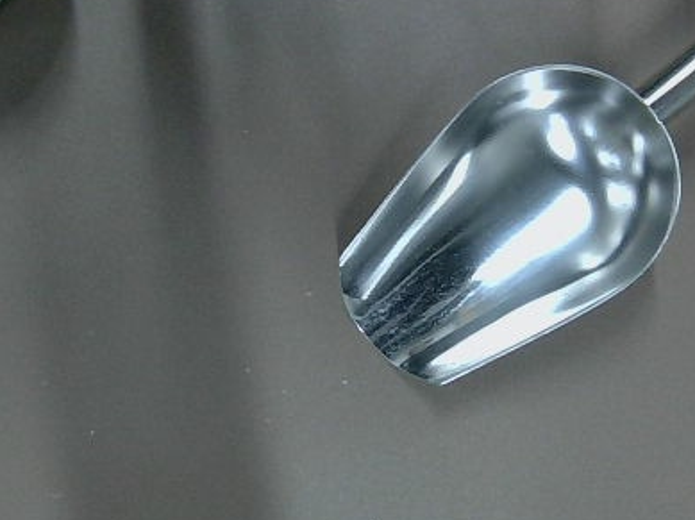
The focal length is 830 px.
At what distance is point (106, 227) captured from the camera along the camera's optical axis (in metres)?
0.37

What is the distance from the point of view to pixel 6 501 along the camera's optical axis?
0.37 meters

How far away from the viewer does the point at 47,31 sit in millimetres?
372

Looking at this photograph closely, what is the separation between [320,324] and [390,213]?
0.193 feet

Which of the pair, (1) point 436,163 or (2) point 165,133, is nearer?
(1) point 436,163

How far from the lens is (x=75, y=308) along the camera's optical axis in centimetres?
36.8

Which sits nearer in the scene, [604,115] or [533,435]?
[604,115]

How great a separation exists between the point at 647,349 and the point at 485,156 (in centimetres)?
11.3

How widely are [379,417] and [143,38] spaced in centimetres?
19.6

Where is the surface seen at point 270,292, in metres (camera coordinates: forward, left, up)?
(0.365, 0.034, -0.014)

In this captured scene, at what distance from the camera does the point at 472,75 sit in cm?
36.5

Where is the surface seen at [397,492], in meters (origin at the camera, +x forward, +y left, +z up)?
(0.360, -0.022, -0.103)

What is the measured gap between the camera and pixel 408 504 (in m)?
0.36

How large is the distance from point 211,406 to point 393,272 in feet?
0.33

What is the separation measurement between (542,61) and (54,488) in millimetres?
286

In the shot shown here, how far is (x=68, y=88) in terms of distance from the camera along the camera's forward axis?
0.37m

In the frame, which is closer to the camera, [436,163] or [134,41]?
[436,163]

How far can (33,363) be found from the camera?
1.205 ft

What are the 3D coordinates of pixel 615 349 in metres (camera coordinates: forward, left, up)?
(0.359, -0.118, -0.039)

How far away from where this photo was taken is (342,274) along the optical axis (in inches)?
14.08

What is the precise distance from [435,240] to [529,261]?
4.0cm
